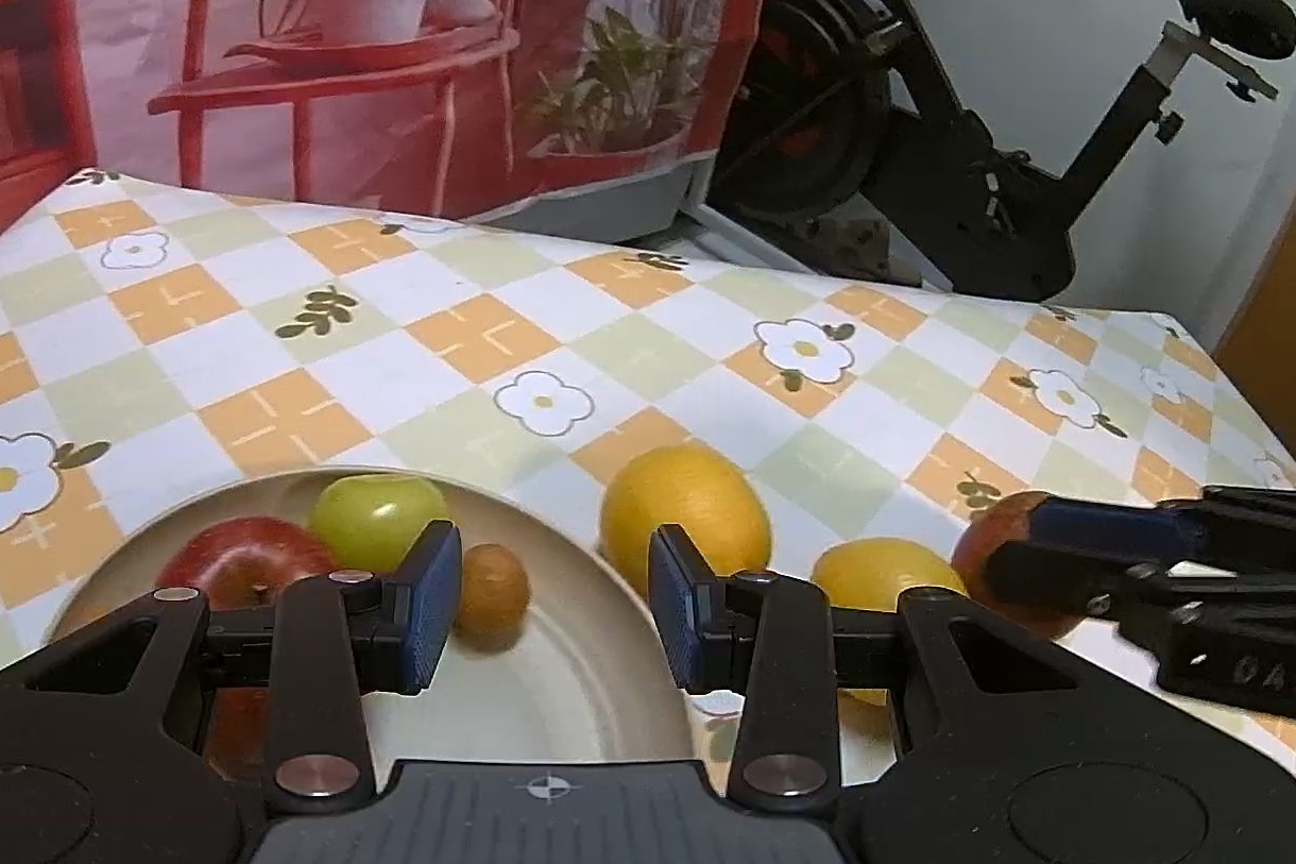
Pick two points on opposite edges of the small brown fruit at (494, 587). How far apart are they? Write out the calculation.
Physical size ≈ 3.0 cm
Opposite edges: (490, 637), (499, 544)
Apparent size = √((499 − 490)² + (637 − 544)²) = 93 px
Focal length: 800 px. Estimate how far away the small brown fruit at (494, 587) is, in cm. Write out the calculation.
Depth = focal length × physical size ÷ apparent size = 800 × 3.0 ÷ 93 = 25.8 cm
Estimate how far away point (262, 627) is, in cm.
9.7
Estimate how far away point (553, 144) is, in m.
1.077
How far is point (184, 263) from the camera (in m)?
0.399
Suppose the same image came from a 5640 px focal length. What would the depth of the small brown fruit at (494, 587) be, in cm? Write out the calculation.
Depth = focal length × physical size ÷ apparent size = 5640 × 3.0 ÷ 93 = 181.9 cm
